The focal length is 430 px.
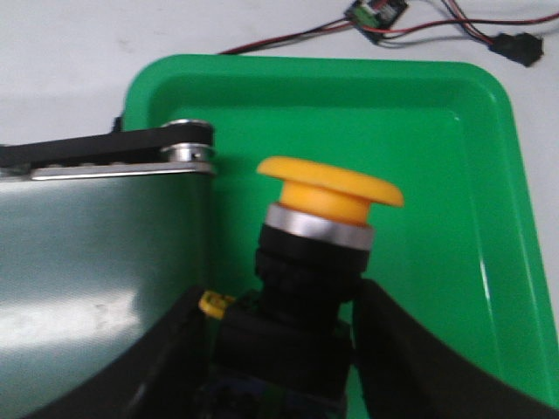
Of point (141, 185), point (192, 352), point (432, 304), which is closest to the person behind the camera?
point (192, 352)

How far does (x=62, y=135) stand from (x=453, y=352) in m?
0.262

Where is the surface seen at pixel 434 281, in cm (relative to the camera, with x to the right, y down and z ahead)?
(10.7, 5.7, 30.3)

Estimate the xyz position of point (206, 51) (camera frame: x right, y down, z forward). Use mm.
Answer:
(-55, -106, 307)

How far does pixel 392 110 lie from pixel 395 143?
0.027 metres

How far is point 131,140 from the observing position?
8.68 inches

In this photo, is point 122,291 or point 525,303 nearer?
point 122,291

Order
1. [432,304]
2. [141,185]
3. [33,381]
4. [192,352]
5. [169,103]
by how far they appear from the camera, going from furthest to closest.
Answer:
1. [432,304]
2. [169,103]
3. [141,185]
4. [33,381]
5. [192,352]

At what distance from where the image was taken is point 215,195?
0.938ft

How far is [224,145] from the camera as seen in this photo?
11.62 inches

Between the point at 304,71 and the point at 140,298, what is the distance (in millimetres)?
182

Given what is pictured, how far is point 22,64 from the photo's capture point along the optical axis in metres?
0.276

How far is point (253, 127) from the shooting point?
30.3cm

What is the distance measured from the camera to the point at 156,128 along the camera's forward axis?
225mm

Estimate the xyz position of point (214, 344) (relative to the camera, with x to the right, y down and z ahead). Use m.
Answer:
(-0.016, 0.034, 0.102)

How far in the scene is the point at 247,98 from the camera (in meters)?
0.295

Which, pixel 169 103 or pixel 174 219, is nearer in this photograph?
pixel 174 219

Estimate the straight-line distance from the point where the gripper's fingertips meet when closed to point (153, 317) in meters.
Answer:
0.101

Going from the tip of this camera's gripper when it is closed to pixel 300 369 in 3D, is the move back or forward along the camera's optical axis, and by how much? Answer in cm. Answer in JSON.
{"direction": "back", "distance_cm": 2.0}

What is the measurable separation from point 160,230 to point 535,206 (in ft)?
0.935

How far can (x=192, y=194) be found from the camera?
216mm

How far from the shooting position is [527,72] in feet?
1.201

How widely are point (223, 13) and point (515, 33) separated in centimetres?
24.9

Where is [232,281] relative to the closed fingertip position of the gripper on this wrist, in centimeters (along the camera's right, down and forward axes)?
(-3.3, 2.0, 15.7)

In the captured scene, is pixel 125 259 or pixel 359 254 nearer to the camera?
pixel 359 254

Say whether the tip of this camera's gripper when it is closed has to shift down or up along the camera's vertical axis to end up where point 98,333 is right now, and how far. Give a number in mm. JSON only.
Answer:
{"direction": "down", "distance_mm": 27}

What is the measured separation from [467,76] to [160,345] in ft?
1.005
